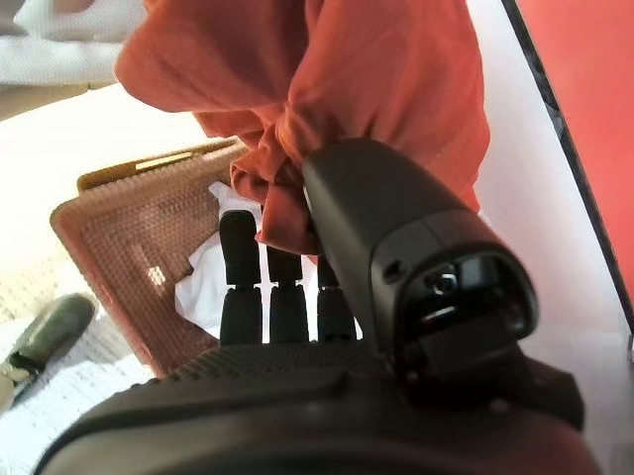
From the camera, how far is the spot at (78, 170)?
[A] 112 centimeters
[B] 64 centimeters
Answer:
B
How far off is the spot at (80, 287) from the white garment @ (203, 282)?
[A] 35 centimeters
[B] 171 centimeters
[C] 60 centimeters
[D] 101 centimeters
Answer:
A
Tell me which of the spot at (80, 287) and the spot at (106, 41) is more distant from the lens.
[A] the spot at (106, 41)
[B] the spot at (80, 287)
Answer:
B
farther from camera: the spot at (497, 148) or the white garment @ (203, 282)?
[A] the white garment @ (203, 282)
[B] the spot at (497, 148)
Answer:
B
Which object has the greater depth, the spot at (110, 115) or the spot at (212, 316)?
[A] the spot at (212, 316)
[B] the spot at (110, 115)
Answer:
B
